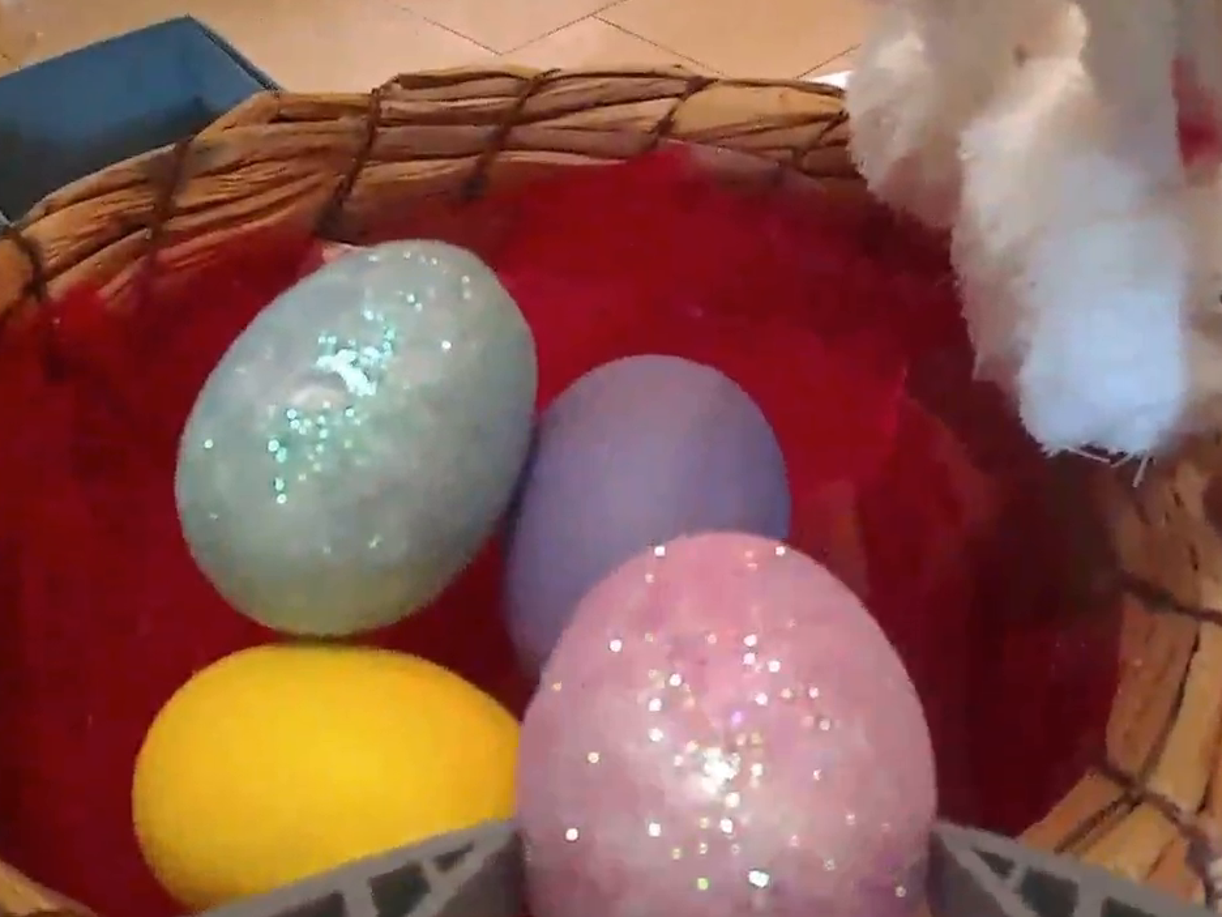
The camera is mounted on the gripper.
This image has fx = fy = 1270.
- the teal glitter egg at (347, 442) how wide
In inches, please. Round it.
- ~2 inches
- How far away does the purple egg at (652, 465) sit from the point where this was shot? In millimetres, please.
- ~166 millimetres
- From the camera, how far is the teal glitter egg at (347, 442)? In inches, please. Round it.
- ~6 inches
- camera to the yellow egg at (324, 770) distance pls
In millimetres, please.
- ~145 millimetres
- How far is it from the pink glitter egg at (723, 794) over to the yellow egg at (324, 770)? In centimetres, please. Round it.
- ~5 centimetres
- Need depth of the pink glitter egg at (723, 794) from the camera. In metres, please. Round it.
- ~0.12 metres
